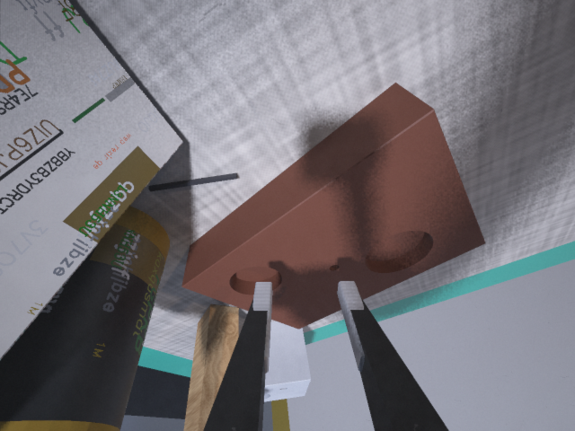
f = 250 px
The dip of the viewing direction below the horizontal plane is 45 degrees.
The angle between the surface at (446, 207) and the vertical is 90 degrees.
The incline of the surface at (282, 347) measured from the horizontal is 90 degrees.
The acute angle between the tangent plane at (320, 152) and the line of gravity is 0 degrees.
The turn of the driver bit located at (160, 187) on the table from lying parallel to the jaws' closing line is 6 degrees.
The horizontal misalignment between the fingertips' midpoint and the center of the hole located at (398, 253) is 6.3 centimetres.
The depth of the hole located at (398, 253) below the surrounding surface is 0.9 centimetres.
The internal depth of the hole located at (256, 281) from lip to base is 1.0 centimetres.
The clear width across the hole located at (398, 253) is 4.0 centimetres.
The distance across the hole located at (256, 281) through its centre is 3.1 centimetres.
